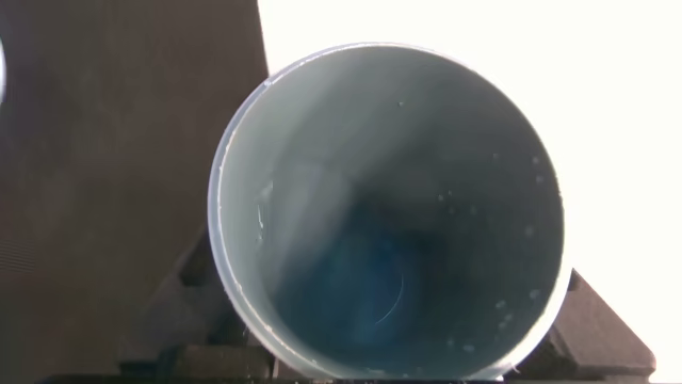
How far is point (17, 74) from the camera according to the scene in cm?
18.9

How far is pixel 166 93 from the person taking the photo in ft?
0.887

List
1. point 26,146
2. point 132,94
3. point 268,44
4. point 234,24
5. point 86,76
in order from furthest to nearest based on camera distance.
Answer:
point 268,44
point 234,24
point 132,94
point 86,76
point 26,146

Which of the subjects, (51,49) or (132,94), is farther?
(132,94)

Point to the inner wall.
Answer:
(261, 208)

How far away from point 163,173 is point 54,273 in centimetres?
9.8

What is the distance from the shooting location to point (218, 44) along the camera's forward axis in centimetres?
31.3

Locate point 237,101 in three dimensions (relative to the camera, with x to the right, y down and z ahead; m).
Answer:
(-0.099, -0.092, 0.339)

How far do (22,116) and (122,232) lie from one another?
9.3 centimetres

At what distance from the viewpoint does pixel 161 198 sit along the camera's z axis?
0.276 meters

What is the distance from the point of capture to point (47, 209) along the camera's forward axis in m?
0.208

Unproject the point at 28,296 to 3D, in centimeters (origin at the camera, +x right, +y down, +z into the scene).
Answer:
(-18.5, 6.0, 20.4)

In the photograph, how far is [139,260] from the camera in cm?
26.5

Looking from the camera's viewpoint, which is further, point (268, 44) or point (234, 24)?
point (268, 44)

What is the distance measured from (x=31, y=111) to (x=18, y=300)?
0.360 ft

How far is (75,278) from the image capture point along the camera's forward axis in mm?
225

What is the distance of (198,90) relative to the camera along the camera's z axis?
0.975 feet

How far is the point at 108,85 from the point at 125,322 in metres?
0.172
